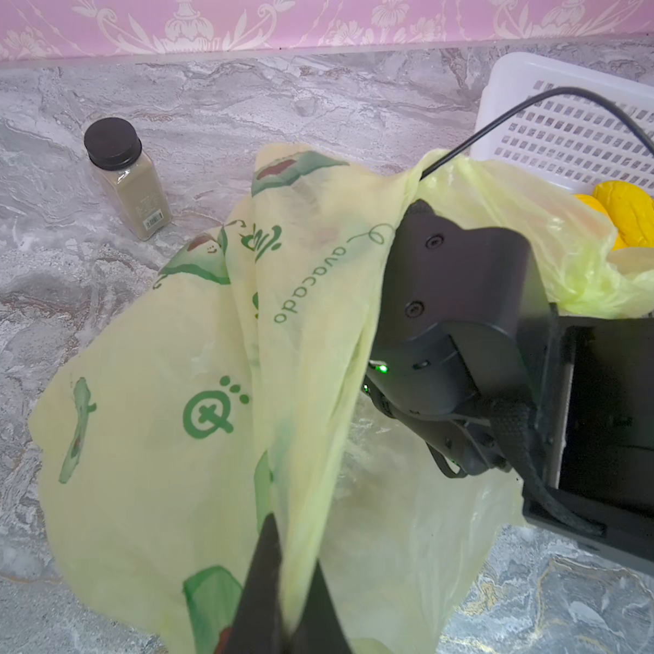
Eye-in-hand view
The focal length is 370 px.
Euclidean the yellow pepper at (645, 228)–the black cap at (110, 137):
51 centimetres
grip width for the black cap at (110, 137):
4 centimetres
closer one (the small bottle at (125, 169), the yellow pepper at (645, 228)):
the small bottle
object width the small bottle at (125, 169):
4 centimetres
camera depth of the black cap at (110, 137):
30 centimetres
